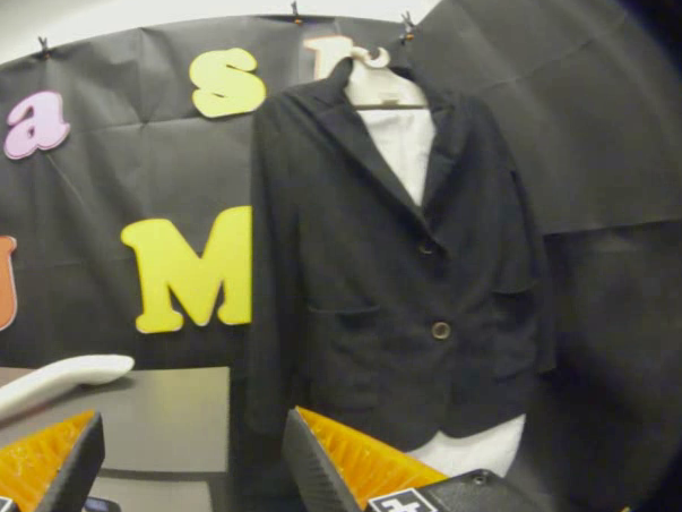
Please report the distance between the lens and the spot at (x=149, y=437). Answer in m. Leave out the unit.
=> 0.303
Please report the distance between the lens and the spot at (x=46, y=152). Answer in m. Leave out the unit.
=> 0.690
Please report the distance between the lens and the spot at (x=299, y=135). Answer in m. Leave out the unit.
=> 0.500
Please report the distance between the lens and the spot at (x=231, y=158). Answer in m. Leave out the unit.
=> 0.846
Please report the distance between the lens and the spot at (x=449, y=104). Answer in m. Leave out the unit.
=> 0.545
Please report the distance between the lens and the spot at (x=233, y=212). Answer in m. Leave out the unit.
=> 0.834
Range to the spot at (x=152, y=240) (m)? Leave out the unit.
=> 0.784
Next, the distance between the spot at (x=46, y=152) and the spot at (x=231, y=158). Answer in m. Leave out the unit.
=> 0.505
